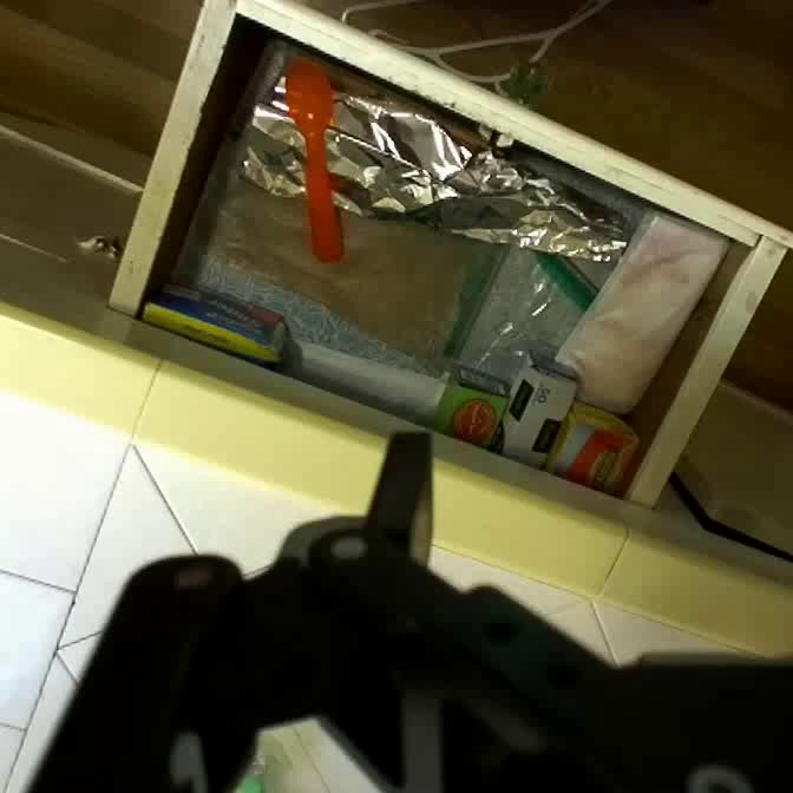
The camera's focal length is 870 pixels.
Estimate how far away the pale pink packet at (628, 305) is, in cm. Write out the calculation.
True size ≈ 7.2 cm
Opposite edges: (602, 289), (679, 335)
Size in the image = √((679 - 602)² + (335 - 289)²) = 90 px
Depth = focal length · true size / size in the image = 870 · 7.2 / 90 = 69.6 cm
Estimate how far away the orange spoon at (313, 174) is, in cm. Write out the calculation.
True size ≈ 14.6 cm
Opposite edges: (307, 60), (318, 259)
Size in the image = √((318 - 307)² + (259 - 60)²) = 199 px
Depth = focal length · true size / size in the image = 870 · 14.6 / 199 = 63.8 cm
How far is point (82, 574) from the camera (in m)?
0.531
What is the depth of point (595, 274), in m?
0.700
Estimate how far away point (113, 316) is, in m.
0.561
